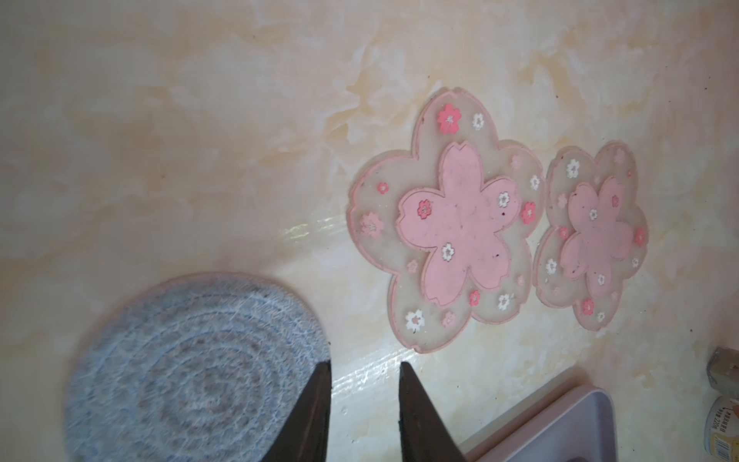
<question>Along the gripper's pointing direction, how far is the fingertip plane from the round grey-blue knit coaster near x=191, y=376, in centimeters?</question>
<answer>approximately 1.8 centimeters</answer>
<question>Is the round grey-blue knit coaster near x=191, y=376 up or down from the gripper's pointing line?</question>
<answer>down</answer>
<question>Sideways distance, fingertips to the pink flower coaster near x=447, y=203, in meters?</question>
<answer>0.056 meters right</answer>
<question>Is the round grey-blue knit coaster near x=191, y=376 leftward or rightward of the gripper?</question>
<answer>left</answer>
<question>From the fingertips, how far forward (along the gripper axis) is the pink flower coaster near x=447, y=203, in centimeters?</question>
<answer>approximately 9.4 centimeters</answer>
